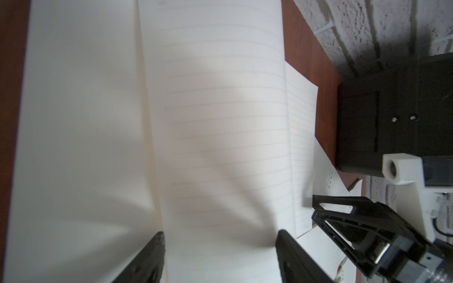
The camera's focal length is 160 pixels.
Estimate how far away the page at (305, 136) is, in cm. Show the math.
True size ≈ 22.7 cm
Edge pixels: (301, 74), (311, 227)
Size in pixels = √((311 - 301)² + (227 - 74)²) = 153 px
Depth = focal length × true size / size in pixels = 160 × 22.7 / 153 = 23.7 cm
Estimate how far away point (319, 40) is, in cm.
30.7
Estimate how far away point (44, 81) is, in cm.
7.0
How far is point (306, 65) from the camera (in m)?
0.244
